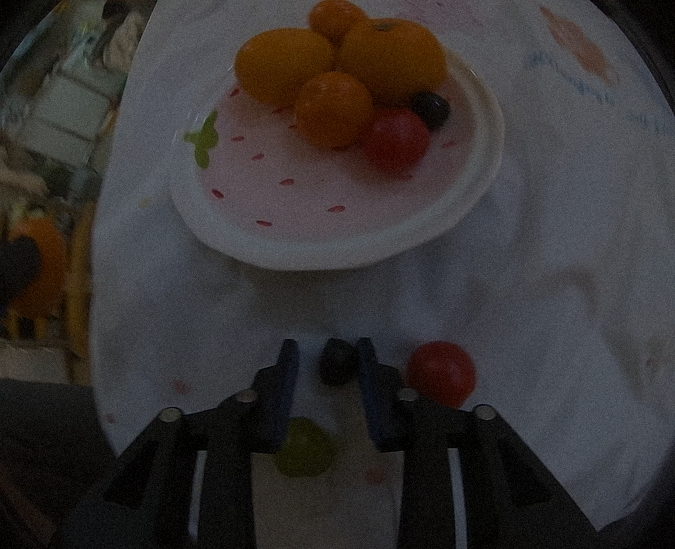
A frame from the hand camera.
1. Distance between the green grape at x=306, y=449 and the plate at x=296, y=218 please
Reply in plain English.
Close to 0.114 metres.
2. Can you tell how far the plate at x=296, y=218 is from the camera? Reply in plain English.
I'd estimate 0.131 metres.
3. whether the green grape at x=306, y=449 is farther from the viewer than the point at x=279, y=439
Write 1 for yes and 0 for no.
1
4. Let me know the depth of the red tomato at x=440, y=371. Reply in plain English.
The red tomato at x=440, y=371 sits about 0.094 metres away.
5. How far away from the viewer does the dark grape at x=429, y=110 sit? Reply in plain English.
I'd say 0.105 metres.
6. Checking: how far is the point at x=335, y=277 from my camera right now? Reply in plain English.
It's roughly 0.125 metres from the lens.
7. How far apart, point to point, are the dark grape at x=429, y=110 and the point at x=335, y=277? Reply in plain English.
It's about 0.101 metres.
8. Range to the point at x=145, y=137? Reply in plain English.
It's roughly 0.150 metres from the lens.
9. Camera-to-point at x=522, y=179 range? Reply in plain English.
I'd say 0.100 metres.
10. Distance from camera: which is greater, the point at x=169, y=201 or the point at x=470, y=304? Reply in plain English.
The more distant is the point at x=169, y=201.
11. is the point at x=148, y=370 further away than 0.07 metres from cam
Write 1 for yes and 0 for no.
1
